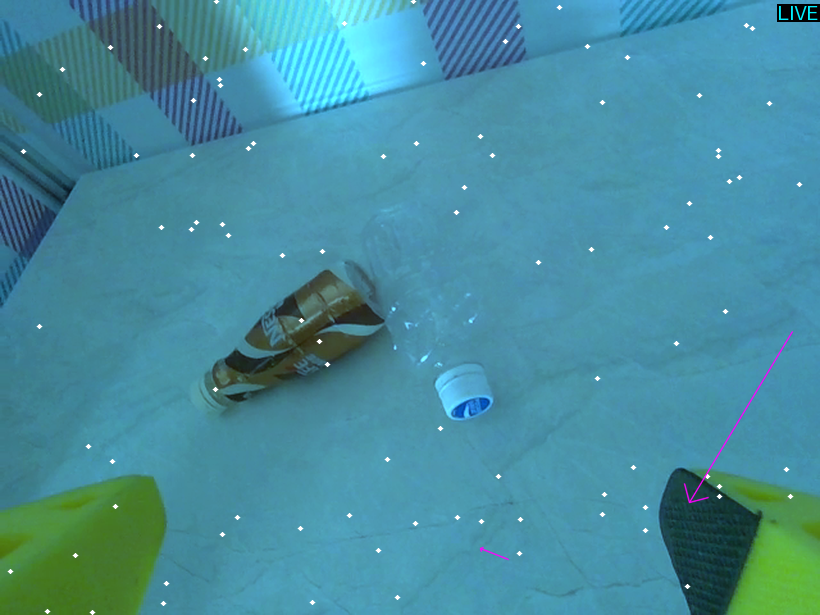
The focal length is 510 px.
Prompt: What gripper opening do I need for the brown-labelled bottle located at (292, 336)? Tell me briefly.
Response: Around 2.1 in across.

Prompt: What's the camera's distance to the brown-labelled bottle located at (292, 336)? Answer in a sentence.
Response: It's about 13.8 in away.

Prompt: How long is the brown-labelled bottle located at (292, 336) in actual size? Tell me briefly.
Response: 6.4 in.

